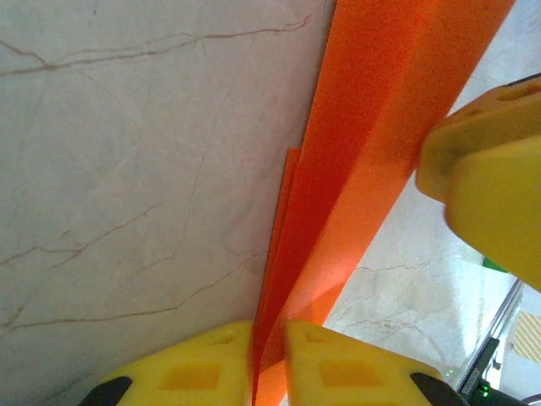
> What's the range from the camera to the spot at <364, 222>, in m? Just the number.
0.09
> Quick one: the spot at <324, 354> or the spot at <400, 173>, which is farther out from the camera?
spot at <400, 173>
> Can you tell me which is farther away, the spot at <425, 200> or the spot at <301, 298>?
spot at <425, 200>
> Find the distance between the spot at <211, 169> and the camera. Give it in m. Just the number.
0.08
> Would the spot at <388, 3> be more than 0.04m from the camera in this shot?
yes
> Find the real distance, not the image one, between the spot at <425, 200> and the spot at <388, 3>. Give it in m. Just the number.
0.12
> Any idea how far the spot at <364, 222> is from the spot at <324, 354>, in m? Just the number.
0.04
